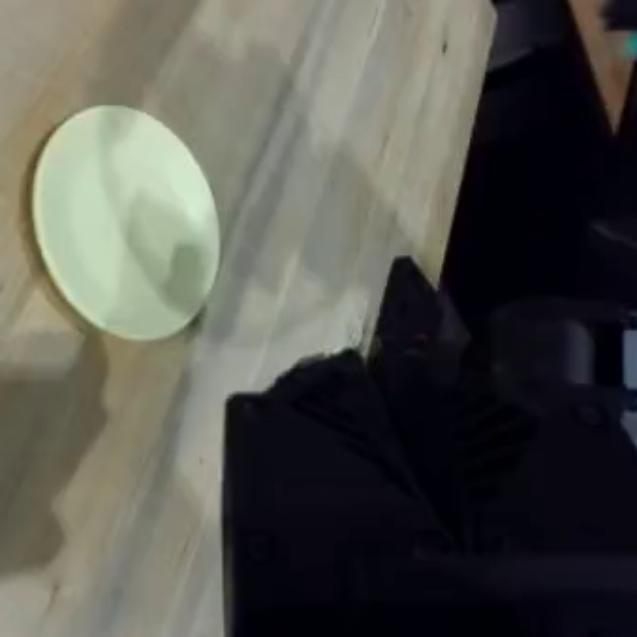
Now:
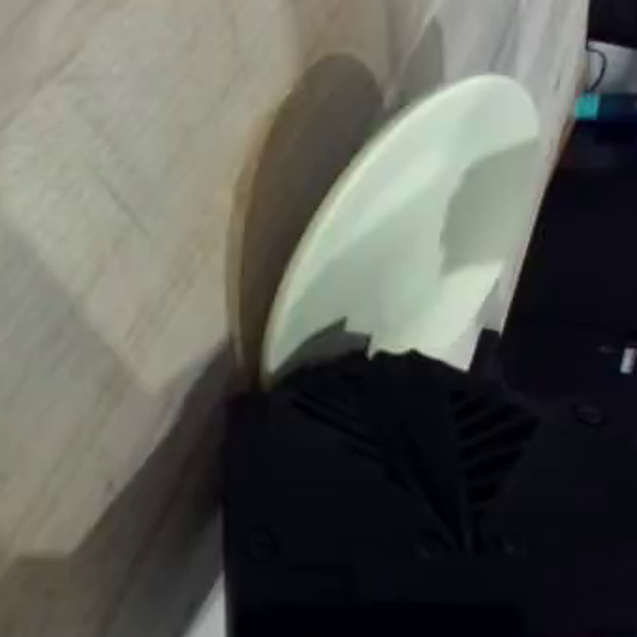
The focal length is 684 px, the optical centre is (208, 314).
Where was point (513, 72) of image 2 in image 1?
[341, 55]
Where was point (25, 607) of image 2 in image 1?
out of view
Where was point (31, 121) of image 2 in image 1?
out of view
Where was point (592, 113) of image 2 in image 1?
out of view
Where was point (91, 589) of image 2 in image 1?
out of view
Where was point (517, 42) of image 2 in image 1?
[337, 33]
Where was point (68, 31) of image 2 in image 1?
out of view
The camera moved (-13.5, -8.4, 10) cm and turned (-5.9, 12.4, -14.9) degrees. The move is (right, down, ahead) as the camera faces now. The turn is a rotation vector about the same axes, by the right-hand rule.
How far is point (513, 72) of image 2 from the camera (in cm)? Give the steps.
Match in image 1: (341, 55)
Lens distortion: small
With the camera's turn undone = (341, 55) rotated by (5.9, -12.4, 14.9) degrees = (267, 6)
Shift in x = 267 − 513 = -246 px
Pixels from centre = 267 − 208 = 59 px
Depth = (focal length × move right − pixels from centre × move ahead) / shift = (684 × (-13.5) − 59 × 10) / (-246) = (-9234 − 590) / (-246) = -9824 / (-246) = 39.9 cm
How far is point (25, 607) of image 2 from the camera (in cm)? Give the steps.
Match in image 1: out of view, so can't triangulate
Depth ≈ 11.8 cm
